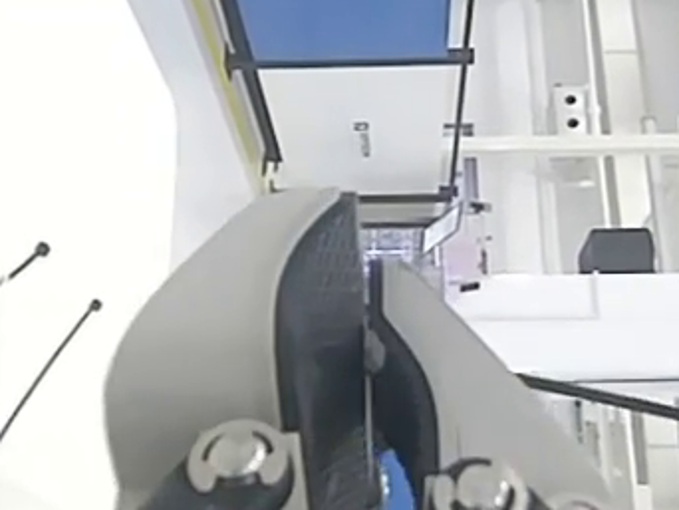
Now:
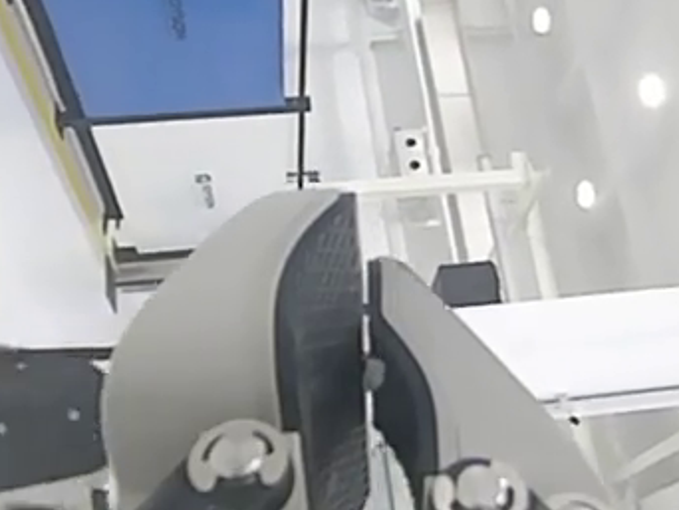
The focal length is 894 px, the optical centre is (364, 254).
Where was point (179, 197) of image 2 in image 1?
[338, 144]
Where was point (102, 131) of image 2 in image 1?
[268, 76]
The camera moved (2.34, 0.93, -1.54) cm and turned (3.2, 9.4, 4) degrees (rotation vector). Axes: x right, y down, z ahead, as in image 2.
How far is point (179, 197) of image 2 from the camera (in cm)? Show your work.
Same point in image 1: (338, 144)
Lens distortion: small
With the camera's turn undone = (338, 144) rotated by (-3.2, -9.4, -4) degrees = (184, 200)
Parallax in x = 184 - 179 = 5 px, too small to triangulate
Depth ≈ 281.9 cm
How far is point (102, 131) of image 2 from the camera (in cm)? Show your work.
Same point in image 1: (268, 76)
Lens distortion: small
With the camera's turn undone = (268, 76) rotated by (-3.2, -9.4, -4) degrees = (106, 135)
Parallax in x = 106 - 102 = 4 px, too small to triangulate
Depth ≈ 260.1 cm
